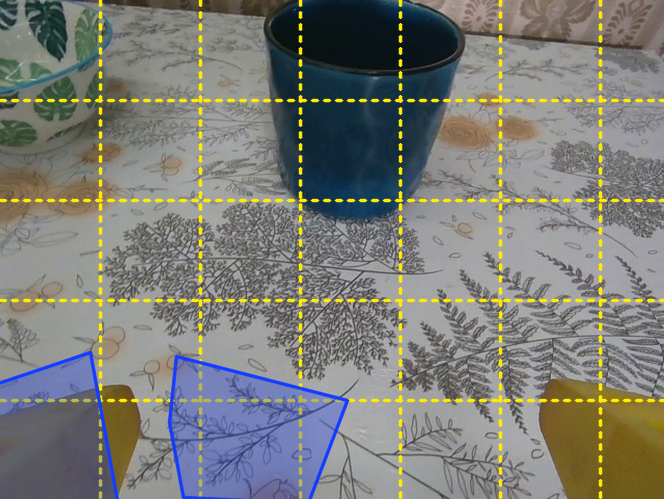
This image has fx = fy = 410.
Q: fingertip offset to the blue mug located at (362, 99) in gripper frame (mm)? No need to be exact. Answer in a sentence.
Head 10 millimeters to the right, 58 millimeters up and 101 millimeters forward.
